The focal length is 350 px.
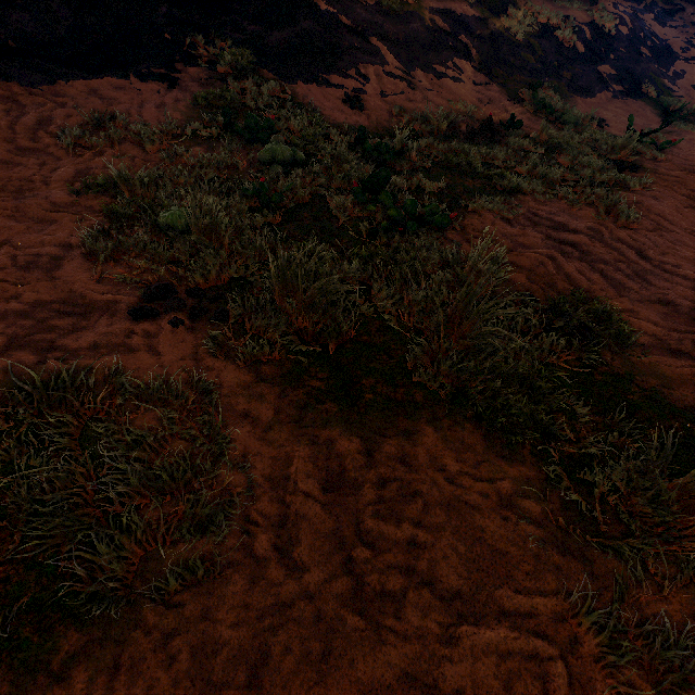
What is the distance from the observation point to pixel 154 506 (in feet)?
4.52

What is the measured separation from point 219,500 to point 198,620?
1.35 feet

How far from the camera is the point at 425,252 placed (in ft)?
10.1

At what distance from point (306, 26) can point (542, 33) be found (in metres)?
8.46

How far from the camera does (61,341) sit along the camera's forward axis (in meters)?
2.02

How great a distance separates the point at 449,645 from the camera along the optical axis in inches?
48.2

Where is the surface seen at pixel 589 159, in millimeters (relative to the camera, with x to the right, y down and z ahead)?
(4074, -3177, 5859)

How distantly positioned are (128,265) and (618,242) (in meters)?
4.78

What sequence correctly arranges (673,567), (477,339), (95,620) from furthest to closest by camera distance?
1. (477,339)
2. (673,567)
3. (95,620)

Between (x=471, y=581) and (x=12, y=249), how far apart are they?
3606 mm

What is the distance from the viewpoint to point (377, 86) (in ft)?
21.9

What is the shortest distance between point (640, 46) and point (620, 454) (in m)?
17.6

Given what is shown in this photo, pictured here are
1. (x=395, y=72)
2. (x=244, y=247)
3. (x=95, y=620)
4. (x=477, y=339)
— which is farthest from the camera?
(x=395, y=72)

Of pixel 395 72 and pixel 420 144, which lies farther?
pixel 395 72

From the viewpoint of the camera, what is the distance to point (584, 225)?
407 centimetres

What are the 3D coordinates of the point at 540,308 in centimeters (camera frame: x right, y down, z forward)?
(147, -29, 264)

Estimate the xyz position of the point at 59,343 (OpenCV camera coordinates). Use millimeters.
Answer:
(-1671, -22, 2014)

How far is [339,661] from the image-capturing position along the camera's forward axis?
1.17 metres

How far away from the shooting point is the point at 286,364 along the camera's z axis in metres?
2.10

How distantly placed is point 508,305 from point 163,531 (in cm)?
262

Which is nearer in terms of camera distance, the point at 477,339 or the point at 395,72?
the point at 477,339

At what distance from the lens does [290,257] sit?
9.03ft

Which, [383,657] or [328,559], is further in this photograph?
[328,559]
